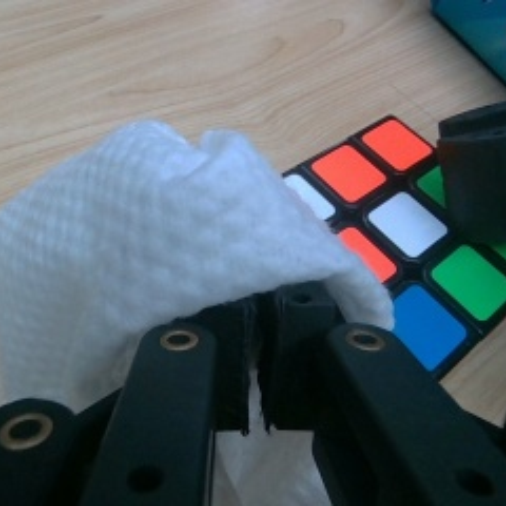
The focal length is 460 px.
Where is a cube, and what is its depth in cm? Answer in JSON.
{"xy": [407, 226], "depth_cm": 10.6}
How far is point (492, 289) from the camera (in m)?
0.100
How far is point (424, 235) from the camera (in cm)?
10.5
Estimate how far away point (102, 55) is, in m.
0.219
